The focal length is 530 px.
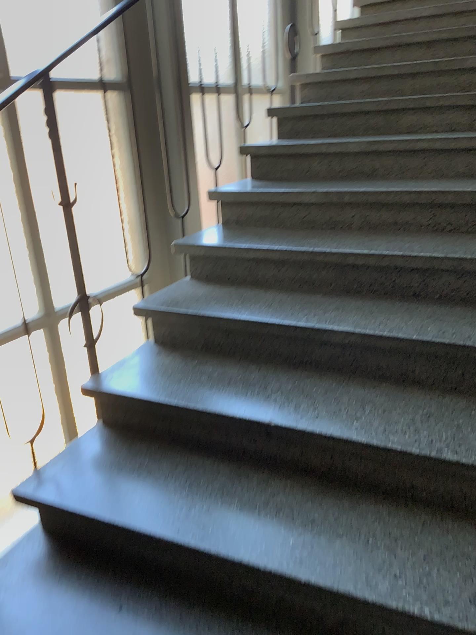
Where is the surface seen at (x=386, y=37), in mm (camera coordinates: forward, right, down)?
(3123, 888, -1619)

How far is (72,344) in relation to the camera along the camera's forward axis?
6.92ft

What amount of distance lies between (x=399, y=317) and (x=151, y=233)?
54.9 inches

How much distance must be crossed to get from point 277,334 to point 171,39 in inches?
58.2

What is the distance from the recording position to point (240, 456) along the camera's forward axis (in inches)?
58.3

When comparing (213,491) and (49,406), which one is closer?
(213,491)

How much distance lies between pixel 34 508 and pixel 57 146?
3.31 ft

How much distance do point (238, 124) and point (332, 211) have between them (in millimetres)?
794

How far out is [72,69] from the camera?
2125mm

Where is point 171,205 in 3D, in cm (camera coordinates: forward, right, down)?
(256, -32, -51)

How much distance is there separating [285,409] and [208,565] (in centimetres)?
45

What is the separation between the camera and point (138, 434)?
1.63m

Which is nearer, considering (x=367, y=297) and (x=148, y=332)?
(x=367, y=297)

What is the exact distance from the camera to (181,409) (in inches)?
60.0

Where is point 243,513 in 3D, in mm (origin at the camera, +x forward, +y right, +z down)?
(1307, 15, 503)

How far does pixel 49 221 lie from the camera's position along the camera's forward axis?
214 cm

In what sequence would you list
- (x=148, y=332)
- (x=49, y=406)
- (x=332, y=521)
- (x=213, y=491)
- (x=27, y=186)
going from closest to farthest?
(x=332, y=521)
(x=213, y=491)
(x=27, y=186)
(x=148, y=332)
(x=49, y=406)

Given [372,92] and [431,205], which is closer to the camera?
[431,205]

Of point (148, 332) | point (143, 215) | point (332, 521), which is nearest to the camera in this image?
point (332, 521)

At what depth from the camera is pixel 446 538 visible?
3.92 feet

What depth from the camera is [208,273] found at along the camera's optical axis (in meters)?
2.06

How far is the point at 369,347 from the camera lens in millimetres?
1530

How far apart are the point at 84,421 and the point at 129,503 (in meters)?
0.97
